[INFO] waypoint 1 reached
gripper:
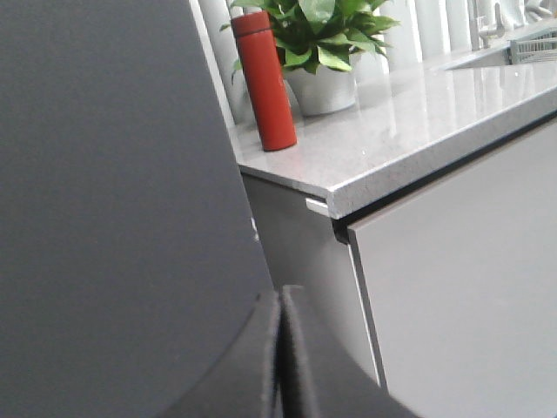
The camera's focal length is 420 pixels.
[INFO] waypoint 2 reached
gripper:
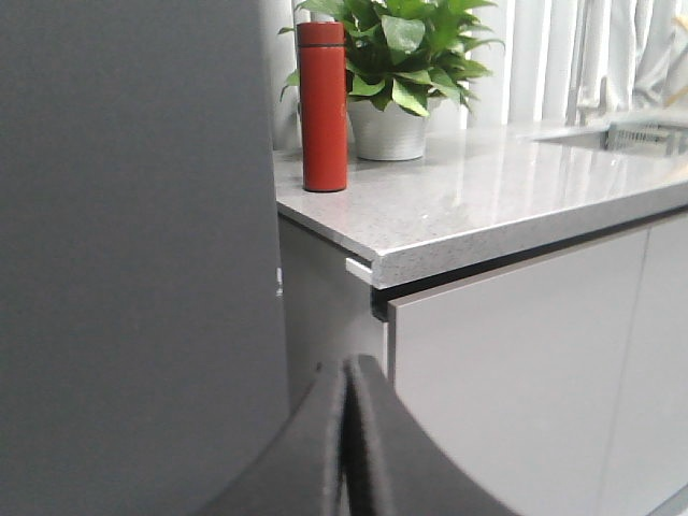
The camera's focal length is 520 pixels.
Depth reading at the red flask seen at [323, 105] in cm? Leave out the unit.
81.5
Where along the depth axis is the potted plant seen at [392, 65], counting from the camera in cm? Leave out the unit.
93.8
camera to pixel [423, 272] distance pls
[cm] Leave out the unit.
64.2
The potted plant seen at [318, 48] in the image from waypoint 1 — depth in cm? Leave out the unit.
93.2
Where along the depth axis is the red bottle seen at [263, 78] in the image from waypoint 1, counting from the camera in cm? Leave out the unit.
81.0
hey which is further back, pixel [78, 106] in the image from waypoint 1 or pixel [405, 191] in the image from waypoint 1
pixel [405, 191] in the image from waypoint 1
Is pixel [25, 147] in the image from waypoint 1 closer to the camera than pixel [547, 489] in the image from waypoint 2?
yes
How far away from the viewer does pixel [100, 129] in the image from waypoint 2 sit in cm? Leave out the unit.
37.5
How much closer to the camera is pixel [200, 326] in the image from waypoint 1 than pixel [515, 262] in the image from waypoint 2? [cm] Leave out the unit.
29.8
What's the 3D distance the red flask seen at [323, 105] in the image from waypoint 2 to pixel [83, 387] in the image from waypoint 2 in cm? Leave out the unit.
54.4
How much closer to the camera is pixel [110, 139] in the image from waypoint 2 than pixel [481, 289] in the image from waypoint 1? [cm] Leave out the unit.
42.6
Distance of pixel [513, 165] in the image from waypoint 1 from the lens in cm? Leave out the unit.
78.5
